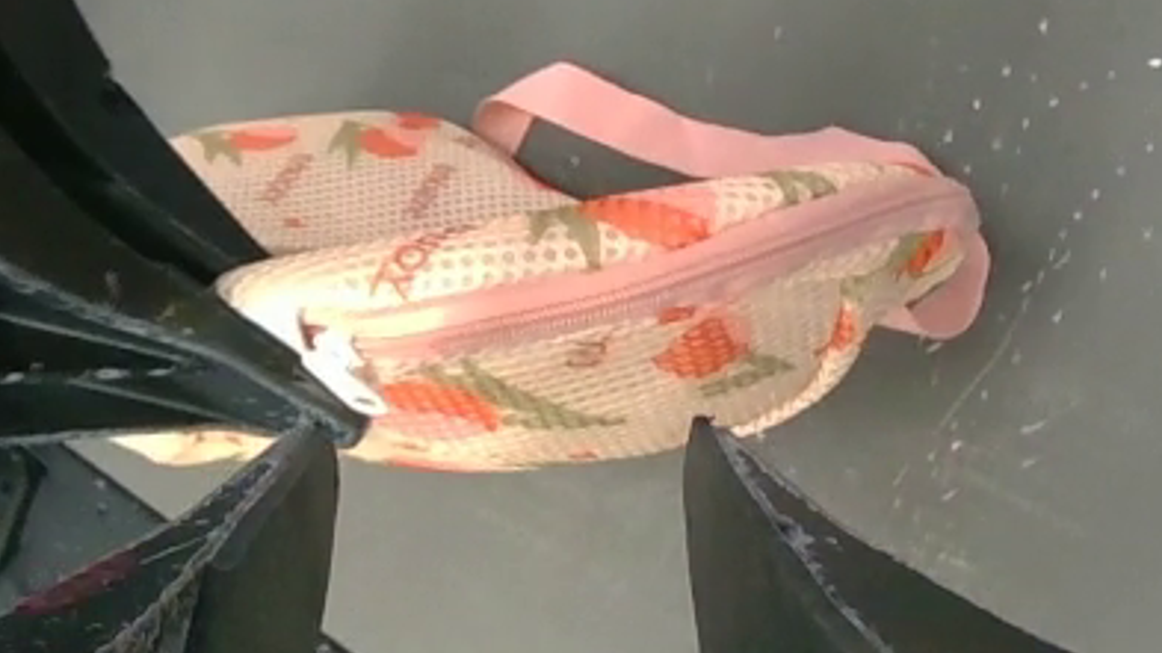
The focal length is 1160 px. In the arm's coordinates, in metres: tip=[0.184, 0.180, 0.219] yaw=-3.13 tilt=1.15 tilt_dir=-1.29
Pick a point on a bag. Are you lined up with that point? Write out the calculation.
Bag: at (515, 326)
Where the gripper would land if lowered vertically: (895, 496)
Gap right in the picture ≈ -0.017 m
Gap up in the picture ≈ 0.022 m
Picture right, in the arm's axes = (cos(yaw), sin(yaw)) = (cos(-3.13), sin(-3.13)) = (-1.000, -0.012)
Picture up, in the arm's axes = (-sin(yaw), cos(yaw)) = (0.012, -1.000)
Move = gap right × picture right + gap up × picture up = -0.017 × (-1.000, -0.012) + 0.022 × (0.012, -1.000) = (0.017, -0.022) m
New position = tip + move = (0.184, 0.180) + (0.017, -0.022) = (0.201, 0.158) m
Length of the move = √(0.017² + (-0.022)²) = 0.028 m
Lined up (within 0.02 m)? 0.028 ≥ 0.02, so no
